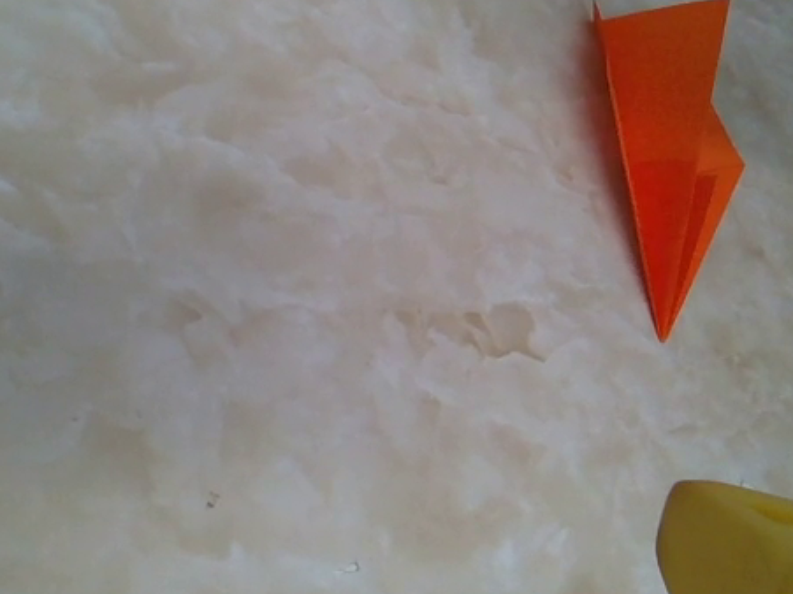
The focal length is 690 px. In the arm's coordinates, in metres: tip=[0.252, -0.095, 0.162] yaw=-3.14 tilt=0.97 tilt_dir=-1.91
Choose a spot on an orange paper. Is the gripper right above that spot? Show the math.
Orange paper: pixel (681, 159)
Where the gripper would land: (103, 548)
Offset right in the picture ≈ 0.269 m
Offset up in the picture ≈ 0.198 m
Picture right, in the arm's axes = (cos(yaw), sin(yaw)) = (cos(-3.14), sin(-3.14)) = (-1.000, -0.002)
Picture up, in the arm's axes = (-sin(yaw), cos(yaw)) = (0.002, -1.000)
Move = offset right × picture right + offset up × picture up = 0.269 × (-1.000, -0.002) + 0.198 × (0.002, -1.000) = (-0.269, -0.199) m
Goal = tip + move = (0.252, -0.095) + (-0.269, -0.199) = (-0.017, -0.294) m
Length of the move = √((-0.269)² + (-0.199)²) = 0.335 m
Lined up (within 0.02 m)? 0.335 ≥ 0.02, so no
